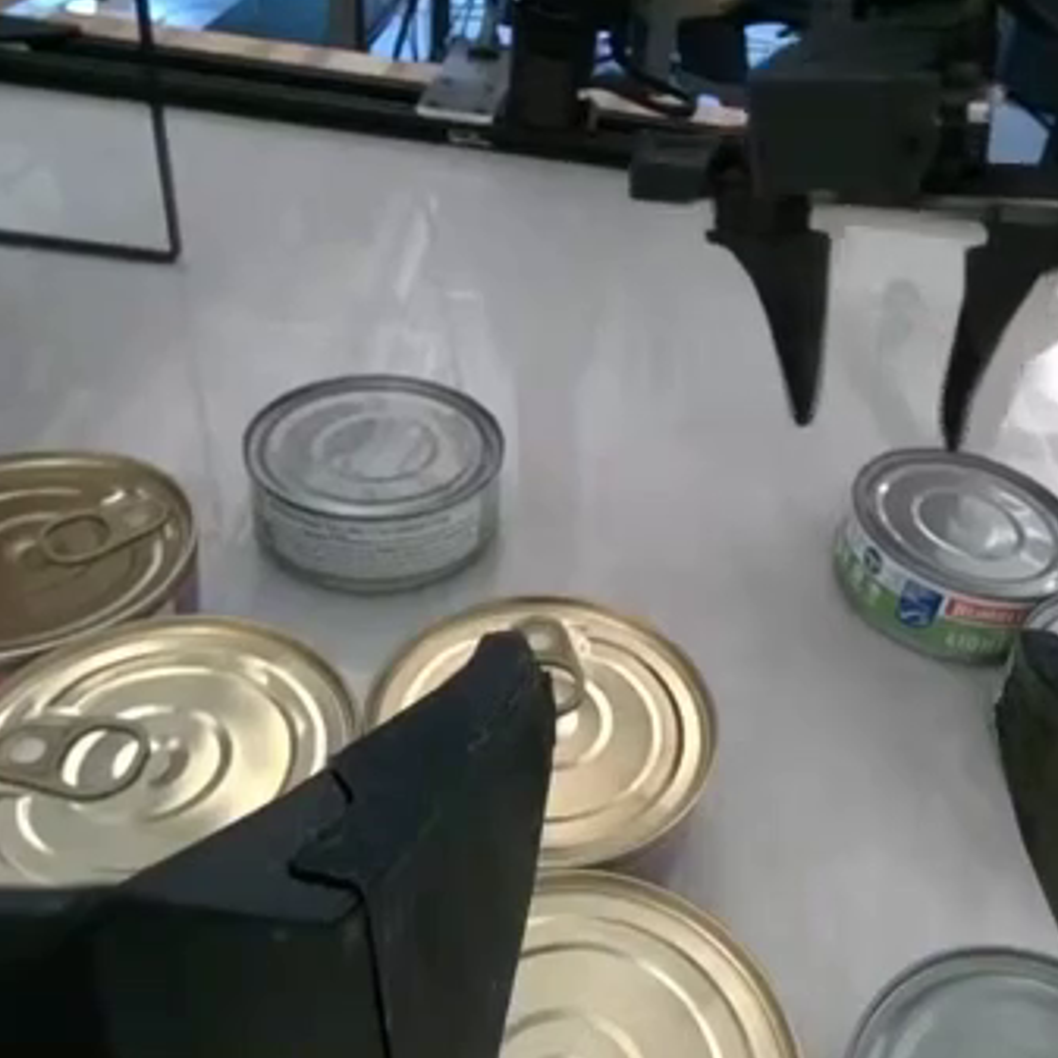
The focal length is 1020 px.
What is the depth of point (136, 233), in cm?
51.2
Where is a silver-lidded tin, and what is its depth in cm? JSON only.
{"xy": [372, 450], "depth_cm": 34.7}
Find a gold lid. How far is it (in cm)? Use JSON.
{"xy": [149, 736], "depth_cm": 22.9}
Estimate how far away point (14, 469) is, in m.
0.292
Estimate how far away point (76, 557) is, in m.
0.271
